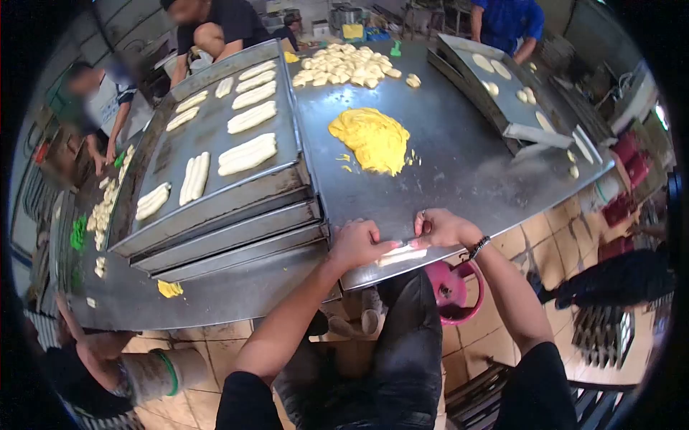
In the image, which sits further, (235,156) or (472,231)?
(472,231)

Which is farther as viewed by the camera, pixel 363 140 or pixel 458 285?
pixel 458 285

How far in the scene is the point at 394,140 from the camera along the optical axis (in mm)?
516

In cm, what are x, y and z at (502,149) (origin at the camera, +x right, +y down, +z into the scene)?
(49.1, -22.1, 52.9)

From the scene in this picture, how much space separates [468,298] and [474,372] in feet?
2.258

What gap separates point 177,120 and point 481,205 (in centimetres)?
83.1

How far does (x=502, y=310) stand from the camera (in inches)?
10.24

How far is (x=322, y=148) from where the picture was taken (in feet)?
1.720

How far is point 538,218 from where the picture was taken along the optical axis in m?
1.378

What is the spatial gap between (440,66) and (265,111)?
75.3 centimetres

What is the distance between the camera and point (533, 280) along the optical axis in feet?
3.600

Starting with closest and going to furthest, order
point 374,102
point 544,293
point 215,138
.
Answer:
point 215,138
point 374,102
point 544,293

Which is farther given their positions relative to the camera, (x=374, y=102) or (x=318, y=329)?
(x=318, y=329)

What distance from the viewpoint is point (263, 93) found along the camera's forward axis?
392 millimetres

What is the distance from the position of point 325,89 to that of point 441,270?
0.779 meters

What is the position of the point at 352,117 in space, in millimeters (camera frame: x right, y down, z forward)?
(18, -265, 526)

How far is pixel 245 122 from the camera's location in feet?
1.138

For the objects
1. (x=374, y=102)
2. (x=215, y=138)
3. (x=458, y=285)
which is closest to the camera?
(x=215, y=138)

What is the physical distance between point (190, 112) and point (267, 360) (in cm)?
61.8

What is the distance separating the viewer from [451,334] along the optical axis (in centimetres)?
106.9

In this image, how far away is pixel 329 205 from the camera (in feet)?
1.505

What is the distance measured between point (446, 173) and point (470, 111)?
0.310 metres

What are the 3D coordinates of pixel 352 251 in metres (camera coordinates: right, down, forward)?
(0.012, 0.050, 0.344)
